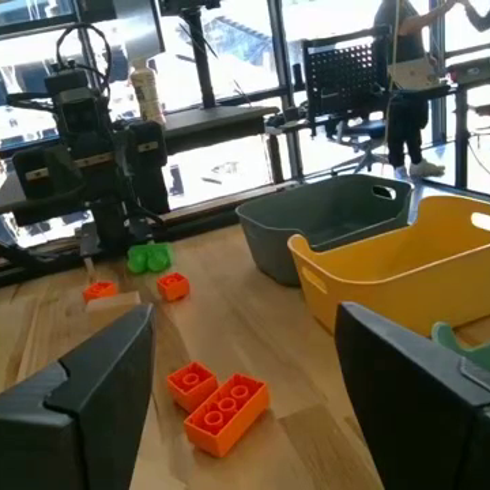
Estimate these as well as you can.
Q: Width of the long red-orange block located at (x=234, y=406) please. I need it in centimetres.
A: 3.6
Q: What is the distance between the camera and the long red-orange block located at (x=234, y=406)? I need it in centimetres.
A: 32.6
